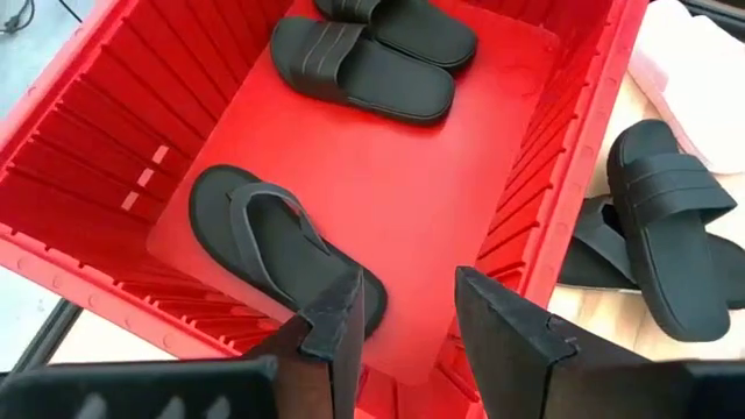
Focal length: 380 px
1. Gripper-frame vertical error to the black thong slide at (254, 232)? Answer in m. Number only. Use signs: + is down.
0.115
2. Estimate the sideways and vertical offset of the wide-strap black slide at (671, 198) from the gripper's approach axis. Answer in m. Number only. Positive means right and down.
0.280, 0.056
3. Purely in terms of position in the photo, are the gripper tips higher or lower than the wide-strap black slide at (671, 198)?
Lower.
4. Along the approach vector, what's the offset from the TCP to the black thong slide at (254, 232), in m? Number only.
0.309
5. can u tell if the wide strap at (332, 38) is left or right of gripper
left
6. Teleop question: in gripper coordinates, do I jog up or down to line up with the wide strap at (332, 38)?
up
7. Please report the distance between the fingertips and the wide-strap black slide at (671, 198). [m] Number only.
0.383
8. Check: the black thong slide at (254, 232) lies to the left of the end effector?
Yes.
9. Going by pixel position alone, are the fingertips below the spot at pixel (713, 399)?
No.
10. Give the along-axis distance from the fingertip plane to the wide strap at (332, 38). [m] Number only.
0.428
